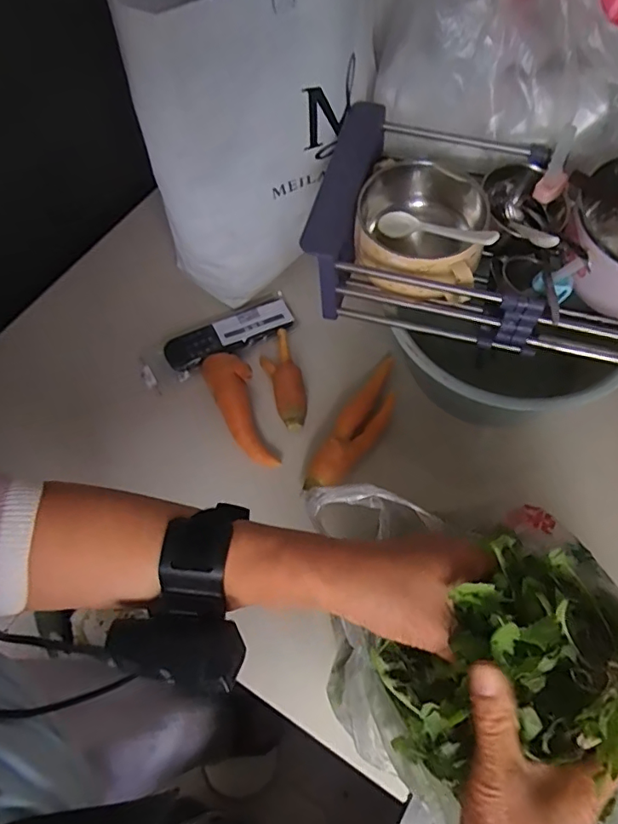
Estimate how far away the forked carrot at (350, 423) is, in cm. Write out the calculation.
Edge pixels: (391, 356), (307, 490)
True span across the view: about 16.7 cm
Apparent span = sqrt((391 - 307)^2 + (490 - 356)^2) = 158 px
Focal length: about 530 px
Distance = focal length * true span / apparent span = 530 * 16.7 / 158 = 56.0 cm
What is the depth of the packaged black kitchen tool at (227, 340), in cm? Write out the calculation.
Edge pixels: (141, 376), (288, 304)
True span across the view: about 19.1 cm
Apparent span = sqrt((288 - 141)^2 + (376 - 304)^2) = 164 px
Distance = focal length * true span / apparent span = 530 * 19.1 / 164 = 61.7 cm
